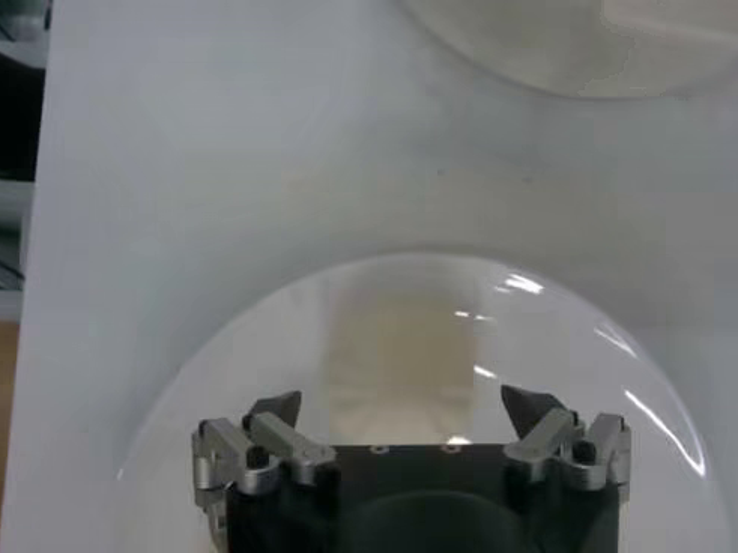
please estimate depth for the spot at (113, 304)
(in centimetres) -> Roughly 26 cm from the viewpoint.
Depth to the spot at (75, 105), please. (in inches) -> 11 in.
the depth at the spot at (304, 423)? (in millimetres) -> It's 257 mm away.
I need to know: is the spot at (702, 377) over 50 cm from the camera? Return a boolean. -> False
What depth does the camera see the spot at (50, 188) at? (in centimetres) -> About 27 cm.
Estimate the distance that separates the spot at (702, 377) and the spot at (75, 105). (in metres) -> Somewhere around 0.38 m.
